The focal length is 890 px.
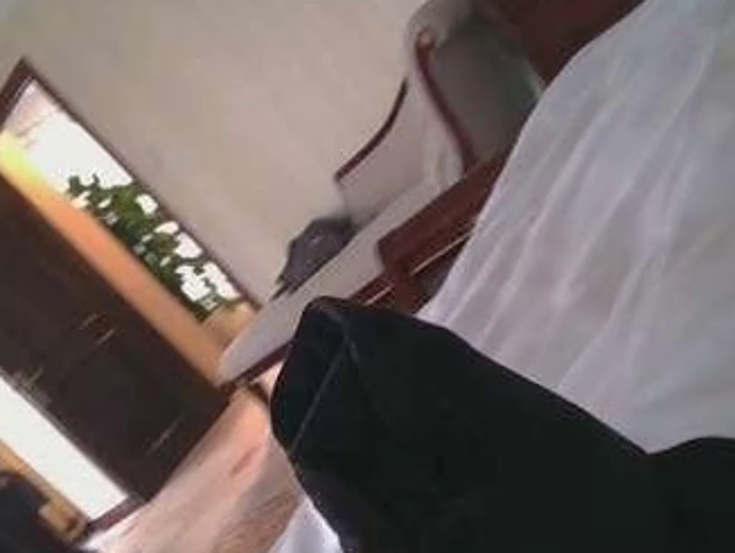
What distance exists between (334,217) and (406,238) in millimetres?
2405

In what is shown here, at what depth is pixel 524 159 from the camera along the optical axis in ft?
4.085

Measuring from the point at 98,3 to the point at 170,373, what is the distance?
6.755 ft

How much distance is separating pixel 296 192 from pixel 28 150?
5.941ft

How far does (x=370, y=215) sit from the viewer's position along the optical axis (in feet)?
13.351

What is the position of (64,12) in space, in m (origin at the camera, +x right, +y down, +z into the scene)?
(-1.418, -1.224, 4.267)

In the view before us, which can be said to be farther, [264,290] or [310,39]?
[264,290]

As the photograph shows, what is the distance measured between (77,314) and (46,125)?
41.09 inches

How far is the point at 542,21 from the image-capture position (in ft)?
10.043

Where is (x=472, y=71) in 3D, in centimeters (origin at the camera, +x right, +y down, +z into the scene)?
(36.3, -70.2, 314.6)

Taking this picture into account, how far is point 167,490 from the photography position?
178.76 inches

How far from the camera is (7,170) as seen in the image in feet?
16.506

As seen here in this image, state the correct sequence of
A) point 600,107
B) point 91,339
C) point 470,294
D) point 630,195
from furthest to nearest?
point 91,339
point 600,107
point 470,294
point 630,195

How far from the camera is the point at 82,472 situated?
4.691 meters

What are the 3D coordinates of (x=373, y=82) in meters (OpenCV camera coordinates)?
(0.024, -0.818, 3.877)

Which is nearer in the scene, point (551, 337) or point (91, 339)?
point (551, 337)

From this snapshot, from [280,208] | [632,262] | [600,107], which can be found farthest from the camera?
[280,208]

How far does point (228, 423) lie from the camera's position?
4718 millimetres

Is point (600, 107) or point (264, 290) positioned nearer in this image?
point (600, 107)

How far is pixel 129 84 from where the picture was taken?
4.330 m

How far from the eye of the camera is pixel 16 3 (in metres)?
4.347

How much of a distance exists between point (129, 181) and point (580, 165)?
399.7 centimetres

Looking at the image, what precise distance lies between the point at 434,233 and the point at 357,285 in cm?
161.6
